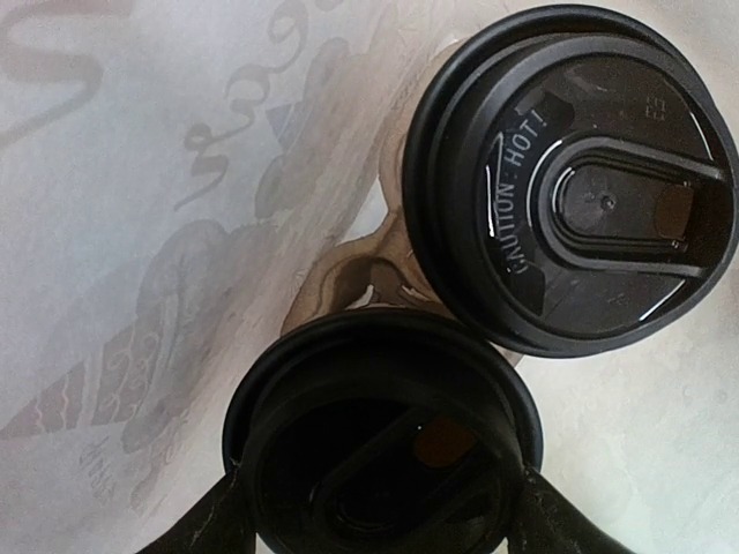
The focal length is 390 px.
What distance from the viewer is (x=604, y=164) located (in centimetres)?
7.9

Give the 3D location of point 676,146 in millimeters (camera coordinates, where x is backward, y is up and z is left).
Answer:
(-76, 36, -77)

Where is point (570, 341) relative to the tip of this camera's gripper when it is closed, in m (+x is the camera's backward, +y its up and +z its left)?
(-0.001, 0.038, -0.051)

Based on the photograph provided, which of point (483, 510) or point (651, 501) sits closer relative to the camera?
point (483, 510)

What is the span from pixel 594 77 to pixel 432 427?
87 mm

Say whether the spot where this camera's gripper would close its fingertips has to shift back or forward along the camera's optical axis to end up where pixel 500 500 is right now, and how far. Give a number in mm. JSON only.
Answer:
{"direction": "back", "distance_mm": 20}

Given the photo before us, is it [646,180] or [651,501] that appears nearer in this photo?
[646,180]

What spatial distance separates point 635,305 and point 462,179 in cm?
6.0

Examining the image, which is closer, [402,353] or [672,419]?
[402,353]

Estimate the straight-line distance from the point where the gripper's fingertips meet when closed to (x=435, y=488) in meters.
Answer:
0.020

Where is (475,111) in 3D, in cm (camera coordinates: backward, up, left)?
(-7.5, 3.7, -2.1)

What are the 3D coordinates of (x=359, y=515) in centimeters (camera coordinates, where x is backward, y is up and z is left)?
(-8.0, -5.4, 0.4)

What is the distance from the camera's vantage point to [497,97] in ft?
0.241

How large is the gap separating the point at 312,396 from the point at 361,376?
0.011 meters

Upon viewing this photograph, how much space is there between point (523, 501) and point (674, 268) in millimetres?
73

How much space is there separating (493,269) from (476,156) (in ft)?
0.086

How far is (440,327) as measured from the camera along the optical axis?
0.285 ft

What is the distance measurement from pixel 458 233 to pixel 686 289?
7.2cm

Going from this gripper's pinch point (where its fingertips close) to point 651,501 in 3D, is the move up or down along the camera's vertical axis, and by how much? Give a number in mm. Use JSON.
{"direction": "down", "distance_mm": 78}

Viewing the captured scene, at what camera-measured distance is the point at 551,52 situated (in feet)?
0.228

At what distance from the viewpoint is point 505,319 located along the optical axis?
9.2cm

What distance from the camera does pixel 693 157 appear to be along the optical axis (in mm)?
76

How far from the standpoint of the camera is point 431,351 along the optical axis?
8.5cm

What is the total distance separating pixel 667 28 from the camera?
14.9 cm

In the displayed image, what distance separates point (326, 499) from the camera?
8.0cm
